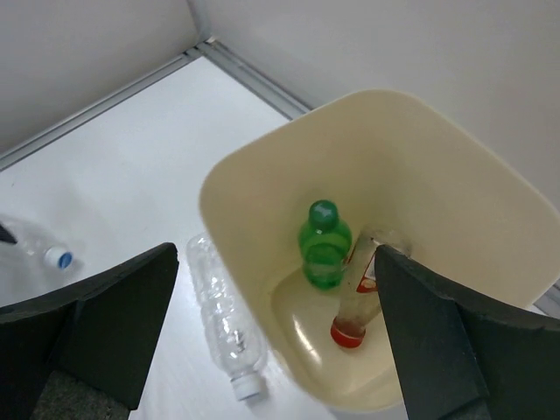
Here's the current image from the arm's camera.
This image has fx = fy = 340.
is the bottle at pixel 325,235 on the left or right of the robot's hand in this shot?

Right.

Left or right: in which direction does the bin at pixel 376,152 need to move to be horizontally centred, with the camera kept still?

Left.

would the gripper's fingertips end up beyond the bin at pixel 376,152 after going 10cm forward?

No.

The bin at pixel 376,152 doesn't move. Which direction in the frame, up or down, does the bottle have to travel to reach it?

Up.

